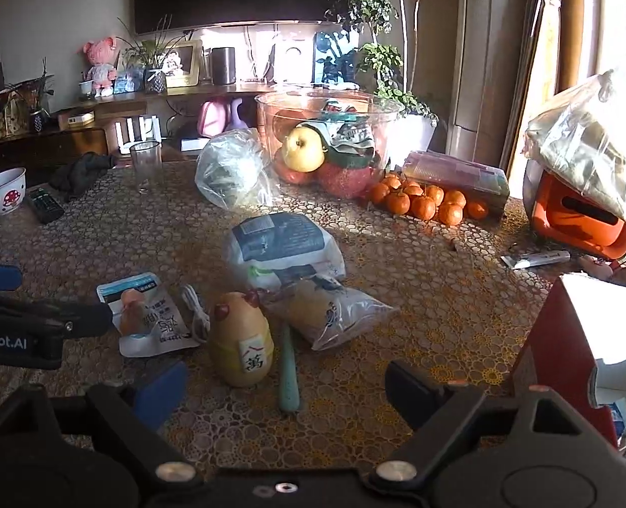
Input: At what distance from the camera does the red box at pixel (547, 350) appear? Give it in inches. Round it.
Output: 9 inches
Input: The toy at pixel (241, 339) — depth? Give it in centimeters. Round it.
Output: 25 centimeters
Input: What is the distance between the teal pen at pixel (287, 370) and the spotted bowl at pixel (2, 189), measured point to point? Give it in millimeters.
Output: 624 millimeters
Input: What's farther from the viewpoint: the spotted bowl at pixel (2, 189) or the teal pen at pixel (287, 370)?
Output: The spotted bowl
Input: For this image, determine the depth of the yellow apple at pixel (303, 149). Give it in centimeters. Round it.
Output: 53 centimeters
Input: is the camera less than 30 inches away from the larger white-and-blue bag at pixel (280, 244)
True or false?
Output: True
